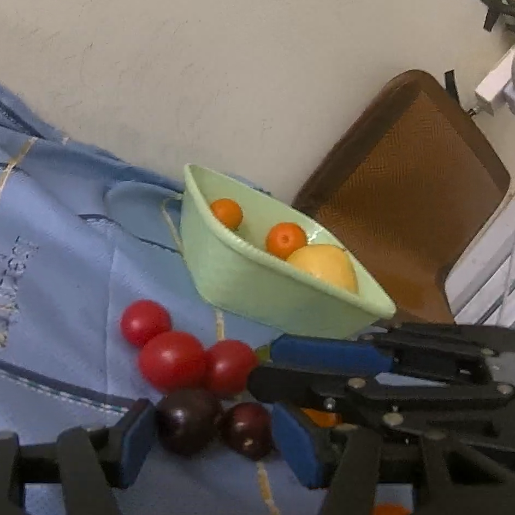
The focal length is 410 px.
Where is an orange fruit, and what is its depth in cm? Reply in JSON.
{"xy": [286, 238], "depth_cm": 37.5}
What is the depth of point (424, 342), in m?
0.180
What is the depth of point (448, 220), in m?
0.527
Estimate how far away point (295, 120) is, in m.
0.385
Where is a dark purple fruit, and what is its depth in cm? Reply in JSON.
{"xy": [187, 415], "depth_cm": 15.5}
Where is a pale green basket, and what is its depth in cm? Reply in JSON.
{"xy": [232, 270], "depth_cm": 24.6}
